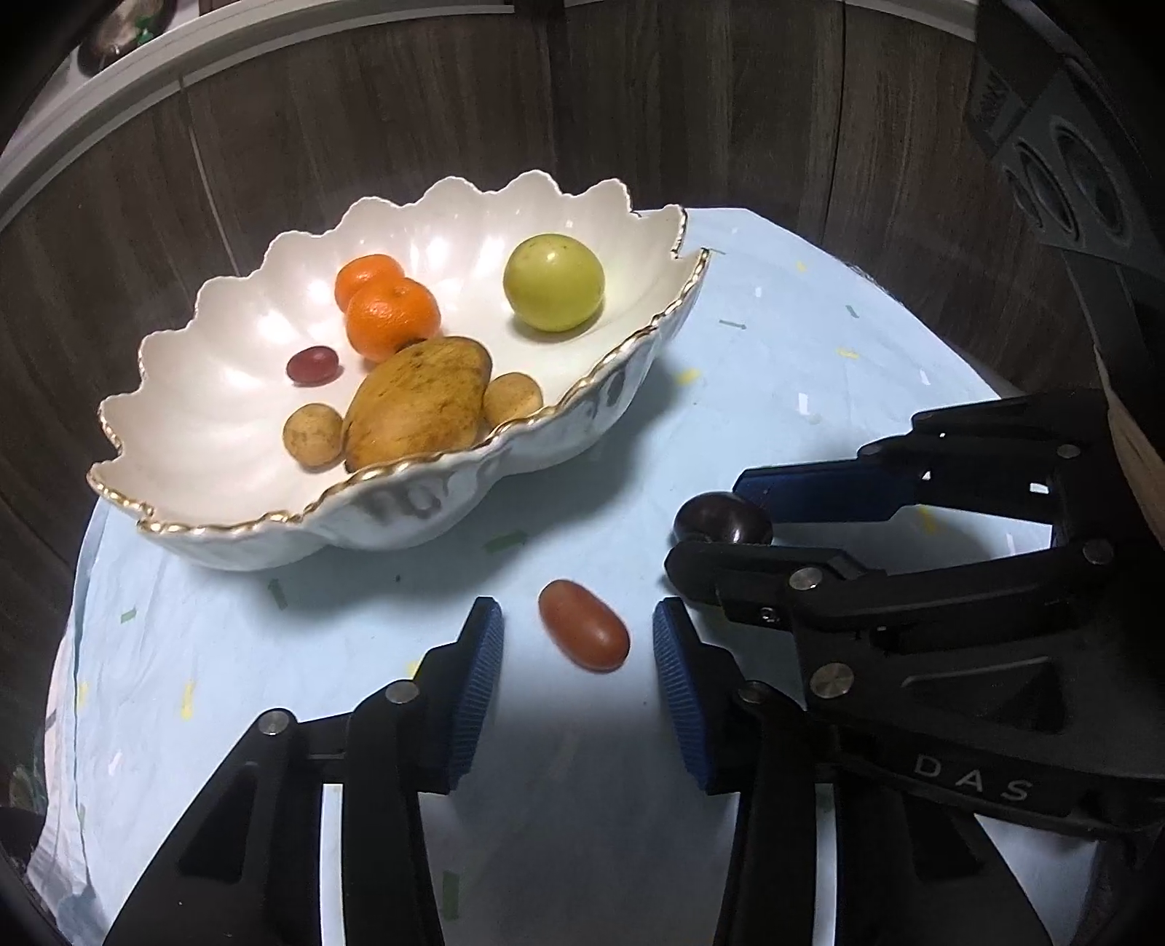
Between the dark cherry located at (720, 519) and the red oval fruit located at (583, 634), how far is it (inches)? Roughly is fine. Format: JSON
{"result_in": 2}

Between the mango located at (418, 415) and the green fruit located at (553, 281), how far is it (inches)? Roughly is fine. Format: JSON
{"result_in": 4}

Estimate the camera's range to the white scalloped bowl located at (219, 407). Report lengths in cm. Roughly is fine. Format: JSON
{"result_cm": 18}

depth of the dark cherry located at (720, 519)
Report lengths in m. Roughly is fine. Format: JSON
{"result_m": 0.12}

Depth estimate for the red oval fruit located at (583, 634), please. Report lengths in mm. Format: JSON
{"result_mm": 113}

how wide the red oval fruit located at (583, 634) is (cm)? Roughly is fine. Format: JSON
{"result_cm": 2}

